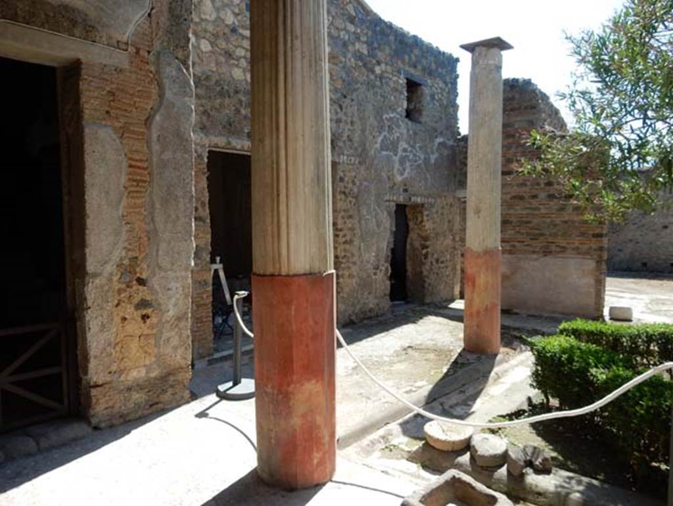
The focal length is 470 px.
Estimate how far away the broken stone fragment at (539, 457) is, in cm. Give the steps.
Edge pixels: (537, 445), (537, 472)
Actual span ≈ 20.9 cm
Apparent span = 472 - 445 = 27 px
Distance = focal length × actual span / apparent span = 470 × 20.9 / 27 = 363.8 cm
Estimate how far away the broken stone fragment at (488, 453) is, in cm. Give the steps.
Edge pixels: (469, 450), (507, 450)
Actual span ≈ 30.4 cm
Apparent span = 507 - 469 = 38 px
Distance = focal length × actual span / apparent span = 470 × 30.4 / 38 = 376.0 cm
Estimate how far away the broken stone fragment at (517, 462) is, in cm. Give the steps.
Edge pixels: (515, 445), (516, 476)
Actual span ≈ 24.1 cm
Apparent span = √((516 - 515)² + (476 - 445)²) = 31 px
Distance = focal length × actual span / apparent span = 470 × 24.1 / 31 = 365.4 cm
